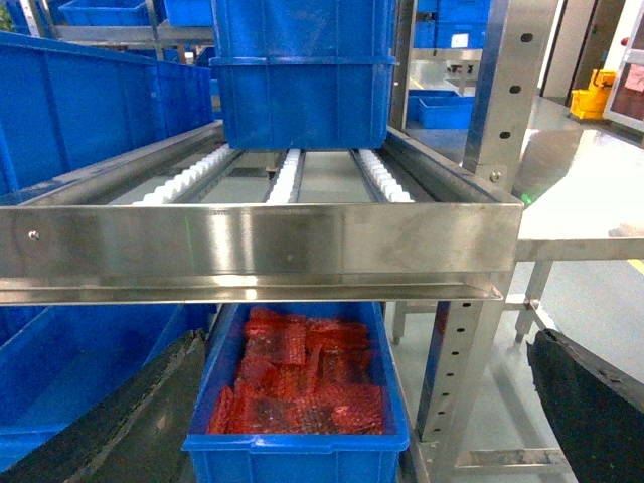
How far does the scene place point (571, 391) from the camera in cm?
8.4

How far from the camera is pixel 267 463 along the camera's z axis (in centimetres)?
61.4

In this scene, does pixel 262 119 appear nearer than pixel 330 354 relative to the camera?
Yes

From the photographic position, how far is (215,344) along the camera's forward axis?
80.1 centimetres

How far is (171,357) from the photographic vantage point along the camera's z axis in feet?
0.277

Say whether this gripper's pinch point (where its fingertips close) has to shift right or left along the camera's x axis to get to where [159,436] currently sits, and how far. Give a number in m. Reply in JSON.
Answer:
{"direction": "left", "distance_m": 0.042}

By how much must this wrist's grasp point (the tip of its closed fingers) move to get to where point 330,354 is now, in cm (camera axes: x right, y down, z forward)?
(-0.6, 21.4, 81.7)

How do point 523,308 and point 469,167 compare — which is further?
point 523,308

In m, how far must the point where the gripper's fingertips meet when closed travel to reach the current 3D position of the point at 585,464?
0.053

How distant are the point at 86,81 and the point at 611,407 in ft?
2.191

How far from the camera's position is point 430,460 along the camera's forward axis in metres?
0.786

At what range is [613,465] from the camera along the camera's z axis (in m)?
0.075

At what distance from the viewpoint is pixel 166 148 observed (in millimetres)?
703

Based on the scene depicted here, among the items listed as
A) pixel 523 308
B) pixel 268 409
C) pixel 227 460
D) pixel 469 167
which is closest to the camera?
pixel 469 167

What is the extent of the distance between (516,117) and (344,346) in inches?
25.15

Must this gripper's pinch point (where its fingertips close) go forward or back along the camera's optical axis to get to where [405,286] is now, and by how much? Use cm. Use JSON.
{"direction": "forward", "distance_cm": 29.0}

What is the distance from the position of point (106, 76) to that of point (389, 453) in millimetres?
716

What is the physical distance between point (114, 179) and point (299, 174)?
262 millimetres

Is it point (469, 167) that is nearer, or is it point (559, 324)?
point (469, 167)

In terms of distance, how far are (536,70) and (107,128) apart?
0.595 meters

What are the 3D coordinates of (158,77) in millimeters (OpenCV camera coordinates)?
(-335, -341, 788)

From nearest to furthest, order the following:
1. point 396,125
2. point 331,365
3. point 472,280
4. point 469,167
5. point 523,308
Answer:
1. point 472,280
2. point 469,167
3. point 331,365
4. point 396,125
5. point 523,308

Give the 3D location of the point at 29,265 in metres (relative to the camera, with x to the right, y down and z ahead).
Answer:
(-0.273, 0.013, 0.365)

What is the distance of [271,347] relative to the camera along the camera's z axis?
0.907 m

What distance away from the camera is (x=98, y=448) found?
0.062 metres

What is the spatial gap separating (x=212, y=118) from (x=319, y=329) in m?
0.698

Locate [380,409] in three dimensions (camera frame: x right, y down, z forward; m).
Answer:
(0.095, 0.291, 0.740)
